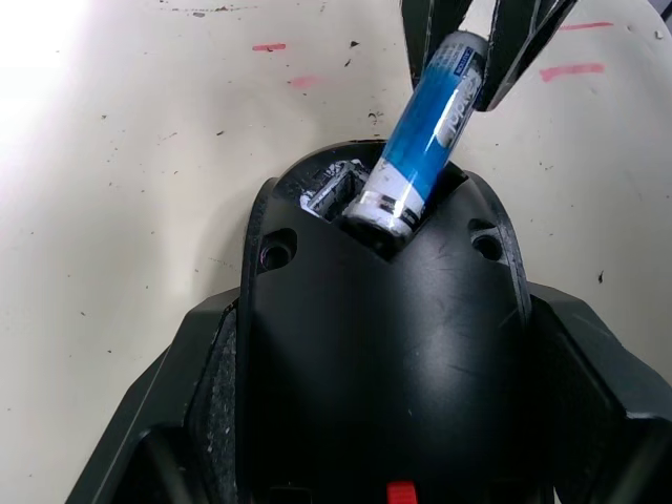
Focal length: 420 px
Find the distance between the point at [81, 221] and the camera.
About 11.6 cm.

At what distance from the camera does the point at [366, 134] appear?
Maybe 12.5 cm.

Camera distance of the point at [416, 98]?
Estimated at 8.9 cm.

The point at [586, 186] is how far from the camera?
It's about 11.6 cm away.

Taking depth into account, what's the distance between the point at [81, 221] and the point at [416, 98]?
9.6 cm

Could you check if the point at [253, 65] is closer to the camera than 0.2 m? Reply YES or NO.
YES

